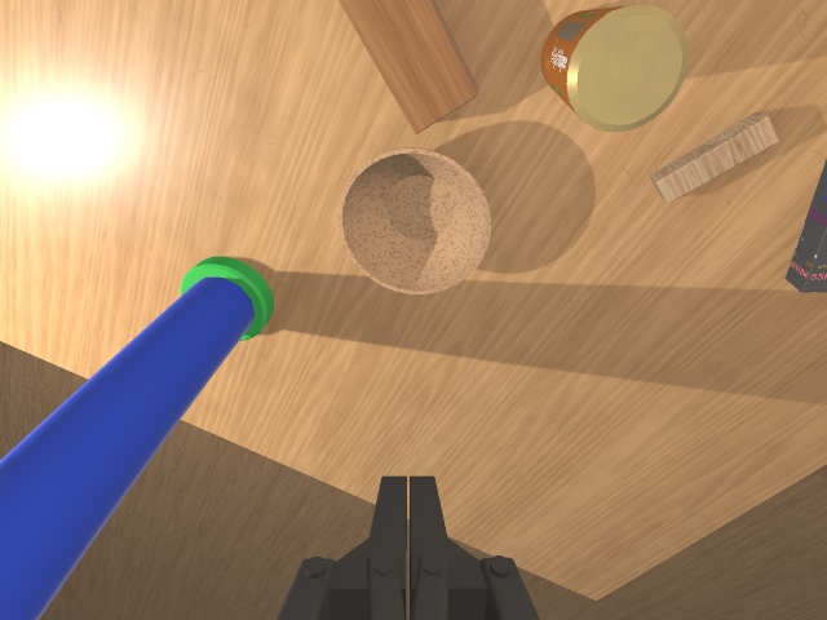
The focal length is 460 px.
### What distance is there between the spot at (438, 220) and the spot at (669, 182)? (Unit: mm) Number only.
178

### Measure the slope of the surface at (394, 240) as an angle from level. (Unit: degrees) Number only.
44

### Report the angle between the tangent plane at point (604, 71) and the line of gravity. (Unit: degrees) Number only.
90

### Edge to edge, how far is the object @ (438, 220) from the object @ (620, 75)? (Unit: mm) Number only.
75

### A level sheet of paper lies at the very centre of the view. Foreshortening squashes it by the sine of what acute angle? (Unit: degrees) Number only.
57

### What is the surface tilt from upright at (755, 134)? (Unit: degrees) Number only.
89

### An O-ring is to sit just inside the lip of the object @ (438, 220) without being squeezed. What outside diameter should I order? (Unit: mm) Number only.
113

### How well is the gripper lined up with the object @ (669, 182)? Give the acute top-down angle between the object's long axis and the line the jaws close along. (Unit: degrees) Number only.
39

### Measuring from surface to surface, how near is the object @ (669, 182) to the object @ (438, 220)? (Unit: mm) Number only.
125

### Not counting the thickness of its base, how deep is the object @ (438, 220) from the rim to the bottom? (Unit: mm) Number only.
42

